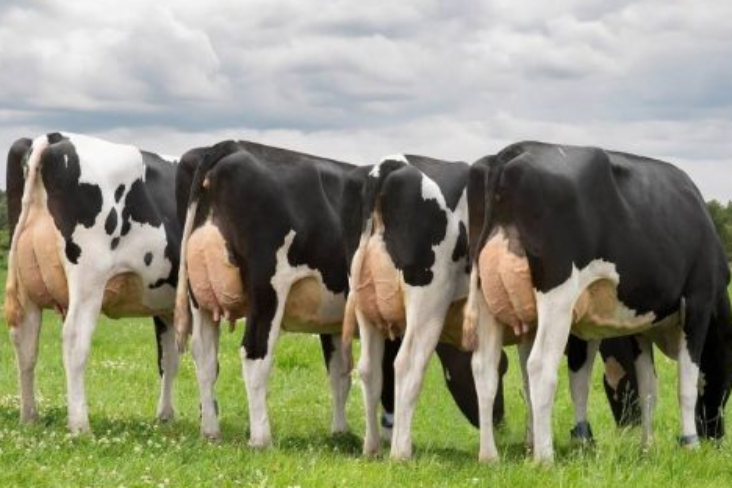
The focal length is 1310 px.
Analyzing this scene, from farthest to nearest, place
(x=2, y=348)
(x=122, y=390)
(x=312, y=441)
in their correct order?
(x=2, y=348)
(x=122, y=390)
(x=312, y=441)

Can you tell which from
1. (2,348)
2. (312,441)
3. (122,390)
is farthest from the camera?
(2,348)

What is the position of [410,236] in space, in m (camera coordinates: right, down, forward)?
(0.44, -0.07, 12.99)

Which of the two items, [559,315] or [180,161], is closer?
[559,315]

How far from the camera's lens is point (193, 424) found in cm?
1580

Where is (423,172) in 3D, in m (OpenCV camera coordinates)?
(0.58, -0.72, 13.21)

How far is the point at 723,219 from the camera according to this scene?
57.0 metres

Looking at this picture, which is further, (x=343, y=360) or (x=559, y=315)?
(x=343, y=360)

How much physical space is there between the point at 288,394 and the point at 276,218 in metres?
5.21

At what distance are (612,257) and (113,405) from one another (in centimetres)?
760

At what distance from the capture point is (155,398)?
1828cm

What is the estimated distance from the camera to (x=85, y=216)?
14252 millimetres

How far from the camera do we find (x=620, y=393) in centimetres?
1539

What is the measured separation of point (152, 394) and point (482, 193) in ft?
24.9

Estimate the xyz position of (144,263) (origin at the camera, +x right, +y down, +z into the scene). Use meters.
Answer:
(-2.51, 0.22, 14.85)

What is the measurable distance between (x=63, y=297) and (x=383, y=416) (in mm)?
3845

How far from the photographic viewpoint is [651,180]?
536 inches

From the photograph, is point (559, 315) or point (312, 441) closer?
point (559, 315)

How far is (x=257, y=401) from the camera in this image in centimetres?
1365

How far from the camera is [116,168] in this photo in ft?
47.9

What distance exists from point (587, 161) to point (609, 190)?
35 cm

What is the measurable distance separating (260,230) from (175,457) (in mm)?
2791

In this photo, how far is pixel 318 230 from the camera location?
14.1 meters
